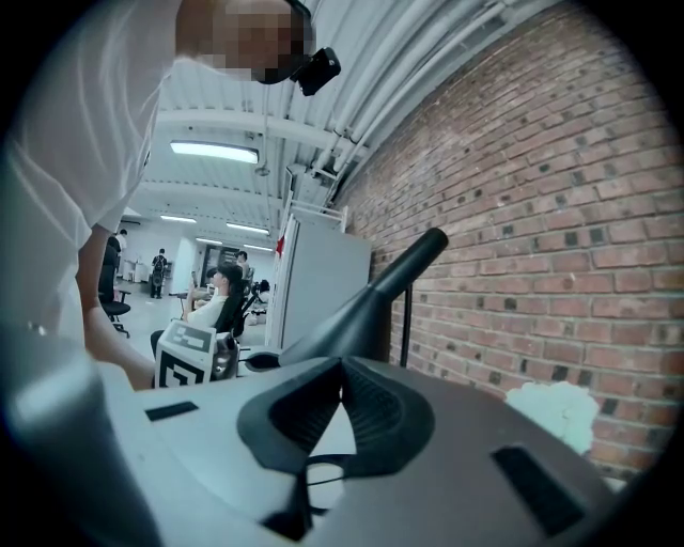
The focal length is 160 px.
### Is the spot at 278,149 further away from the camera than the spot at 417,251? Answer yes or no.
yes

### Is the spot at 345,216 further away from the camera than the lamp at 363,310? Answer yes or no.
yes

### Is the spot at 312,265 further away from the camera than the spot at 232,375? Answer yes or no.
yes

